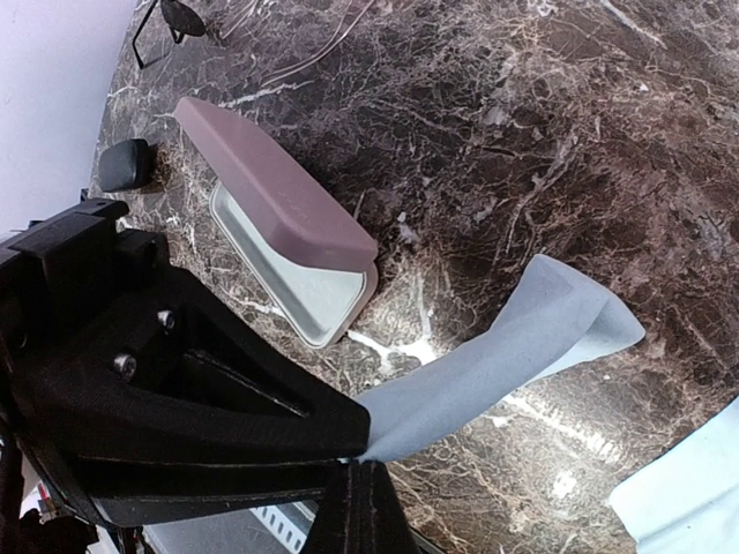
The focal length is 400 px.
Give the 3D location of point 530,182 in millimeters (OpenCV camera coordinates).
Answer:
(83, -46, 175)

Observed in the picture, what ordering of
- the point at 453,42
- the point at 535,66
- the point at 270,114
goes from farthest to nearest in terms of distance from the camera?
the point at 270,114, the point at 453,42, the point at 535,66

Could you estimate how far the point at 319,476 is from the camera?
0.098 metres

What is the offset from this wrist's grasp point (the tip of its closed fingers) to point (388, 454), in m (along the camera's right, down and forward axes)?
(0.008, -0.004, 0.006)

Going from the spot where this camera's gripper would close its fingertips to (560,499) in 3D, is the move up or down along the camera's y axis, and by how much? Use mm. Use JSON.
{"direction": "down", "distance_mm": 64}

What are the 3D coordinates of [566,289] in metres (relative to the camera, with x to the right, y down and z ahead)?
(0.084, 0.005, 0.146)

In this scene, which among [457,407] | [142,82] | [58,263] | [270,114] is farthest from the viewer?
[142,82]

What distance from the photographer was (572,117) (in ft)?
0.524

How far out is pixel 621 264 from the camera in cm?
15.1

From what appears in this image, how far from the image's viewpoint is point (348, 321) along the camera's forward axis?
24.4cm

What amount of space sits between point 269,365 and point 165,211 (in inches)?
13.91

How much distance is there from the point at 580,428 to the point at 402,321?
11.4 cm

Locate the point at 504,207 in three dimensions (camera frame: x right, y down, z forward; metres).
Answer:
(0.072, -0.035, 0.184)

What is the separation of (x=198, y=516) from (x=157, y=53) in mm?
541

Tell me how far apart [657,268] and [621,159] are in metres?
0.051

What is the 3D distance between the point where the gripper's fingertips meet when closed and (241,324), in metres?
0.055

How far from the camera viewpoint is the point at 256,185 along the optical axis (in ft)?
0.551

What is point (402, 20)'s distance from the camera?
210mm

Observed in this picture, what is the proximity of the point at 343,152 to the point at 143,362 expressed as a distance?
18.9cm

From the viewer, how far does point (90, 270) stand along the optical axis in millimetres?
93

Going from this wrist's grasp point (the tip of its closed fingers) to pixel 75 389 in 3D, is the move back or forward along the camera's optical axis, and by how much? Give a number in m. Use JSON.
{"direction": "back", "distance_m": 0.025}

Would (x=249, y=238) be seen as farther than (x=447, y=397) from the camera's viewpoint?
Yes

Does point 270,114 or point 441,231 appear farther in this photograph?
point 270,114

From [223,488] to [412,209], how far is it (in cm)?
16.9

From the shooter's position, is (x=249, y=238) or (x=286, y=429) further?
(x=249, y=238)

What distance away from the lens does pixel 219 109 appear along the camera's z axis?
0.240 metres

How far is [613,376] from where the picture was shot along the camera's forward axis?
0.506 ft
